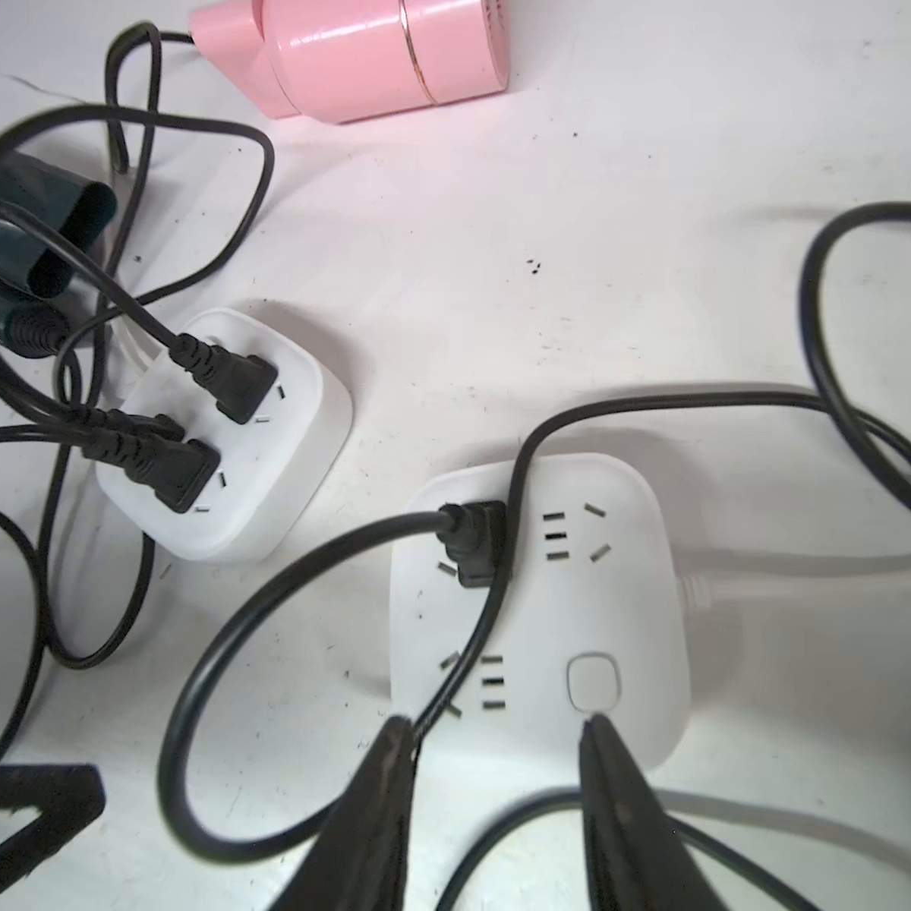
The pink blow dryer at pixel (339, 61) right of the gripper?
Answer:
No.
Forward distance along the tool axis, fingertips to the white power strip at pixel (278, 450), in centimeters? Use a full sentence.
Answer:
Ignoring sideways offset, the white power strip at pixel (278, 450) is ahead of the fingertips along the approach axis by 12.5cm.
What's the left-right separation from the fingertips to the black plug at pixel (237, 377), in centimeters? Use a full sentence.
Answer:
In the left-right direction, the black plug at pixel (237, 377) is displaced from the claw by 10.7cm to the left.
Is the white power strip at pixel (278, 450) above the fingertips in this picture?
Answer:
Yes.
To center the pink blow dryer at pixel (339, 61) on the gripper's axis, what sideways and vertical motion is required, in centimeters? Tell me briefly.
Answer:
The gripper should go 8.1cm to the left and 13.6cm up.
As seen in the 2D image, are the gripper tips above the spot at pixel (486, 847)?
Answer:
Yes.
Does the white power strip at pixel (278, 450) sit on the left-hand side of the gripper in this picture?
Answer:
Yes.
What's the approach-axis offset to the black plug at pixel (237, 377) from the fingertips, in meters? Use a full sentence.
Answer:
The gripper's remaining advance to be level with the black plug at pixel (237, 377) is 0.136m.
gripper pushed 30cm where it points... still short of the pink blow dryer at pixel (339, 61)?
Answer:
No.
